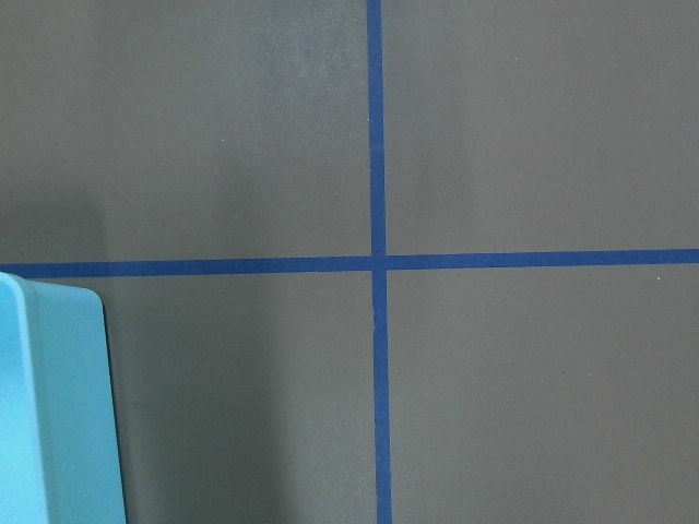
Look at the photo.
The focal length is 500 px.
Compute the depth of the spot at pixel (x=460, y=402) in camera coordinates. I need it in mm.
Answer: 340 mm
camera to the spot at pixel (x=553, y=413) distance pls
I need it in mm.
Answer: 342 mm
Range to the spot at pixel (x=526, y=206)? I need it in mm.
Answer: 342 mm
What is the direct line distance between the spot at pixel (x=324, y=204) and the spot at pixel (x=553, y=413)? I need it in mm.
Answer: 210 mm
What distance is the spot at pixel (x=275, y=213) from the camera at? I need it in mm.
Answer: 338 mm
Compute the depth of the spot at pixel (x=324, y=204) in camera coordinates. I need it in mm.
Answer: 339 mm
